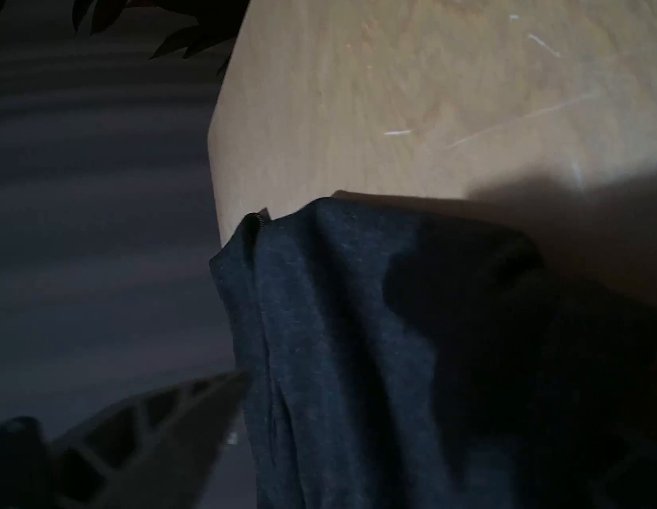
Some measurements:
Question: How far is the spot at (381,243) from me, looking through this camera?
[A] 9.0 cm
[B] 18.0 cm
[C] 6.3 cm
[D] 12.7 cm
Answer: D

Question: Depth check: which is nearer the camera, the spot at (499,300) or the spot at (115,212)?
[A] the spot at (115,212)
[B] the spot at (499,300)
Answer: B

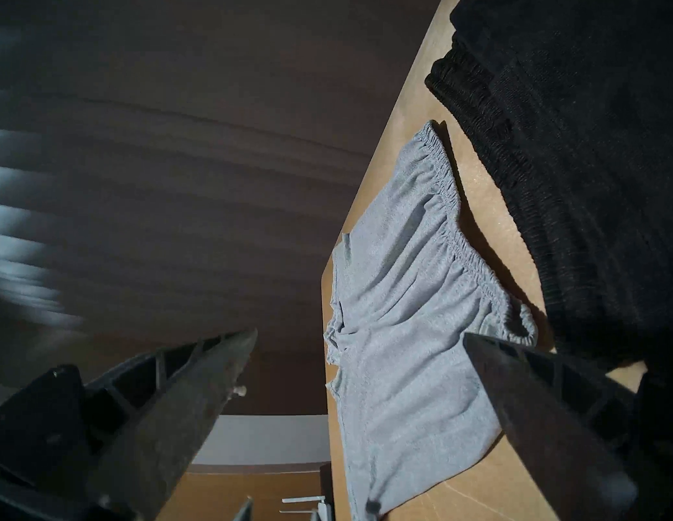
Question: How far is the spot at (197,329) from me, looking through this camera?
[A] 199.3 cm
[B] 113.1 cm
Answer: A

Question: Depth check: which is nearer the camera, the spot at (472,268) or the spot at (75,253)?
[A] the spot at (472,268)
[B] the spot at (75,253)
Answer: A

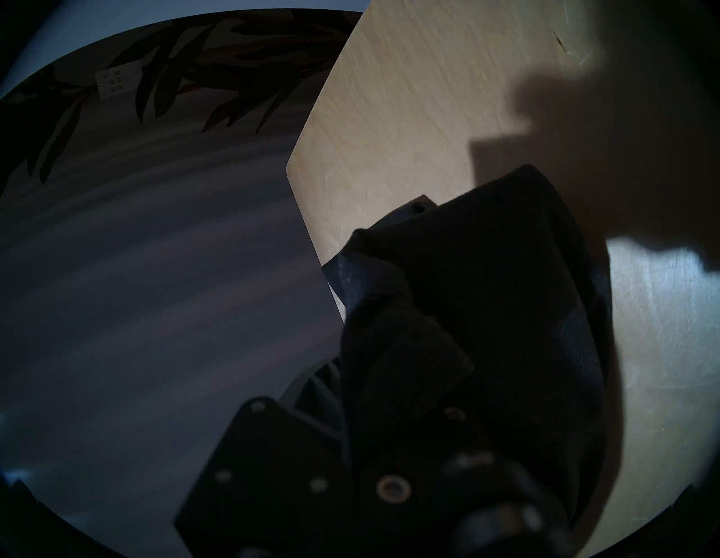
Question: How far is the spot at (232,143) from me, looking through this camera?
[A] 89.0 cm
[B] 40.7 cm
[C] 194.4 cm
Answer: A

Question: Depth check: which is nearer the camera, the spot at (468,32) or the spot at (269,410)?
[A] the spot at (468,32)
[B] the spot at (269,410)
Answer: B

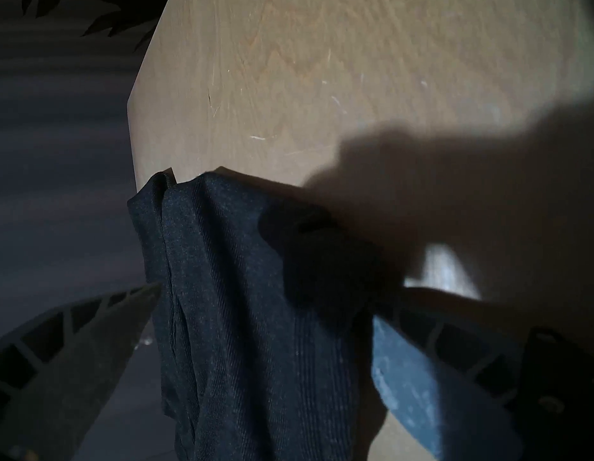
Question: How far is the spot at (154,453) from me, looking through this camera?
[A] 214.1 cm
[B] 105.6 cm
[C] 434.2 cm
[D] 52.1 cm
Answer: B

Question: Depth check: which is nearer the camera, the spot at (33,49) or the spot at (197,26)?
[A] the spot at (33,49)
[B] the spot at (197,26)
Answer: B

